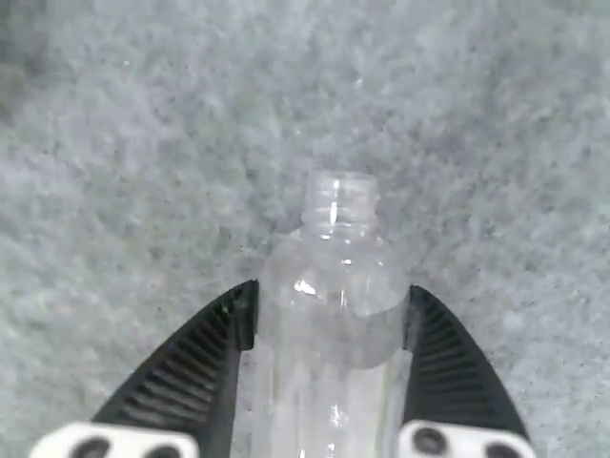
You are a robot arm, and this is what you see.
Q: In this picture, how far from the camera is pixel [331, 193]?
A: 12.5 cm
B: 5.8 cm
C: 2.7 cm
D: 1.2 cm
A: A
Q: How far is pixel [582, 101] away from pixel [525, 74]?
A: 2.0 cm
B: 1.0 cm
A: A
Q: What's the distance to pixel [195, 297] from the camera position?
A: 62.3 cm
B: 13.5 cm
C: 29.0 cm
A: B
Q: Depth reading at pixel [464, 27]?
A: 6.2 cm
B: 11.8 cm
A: B
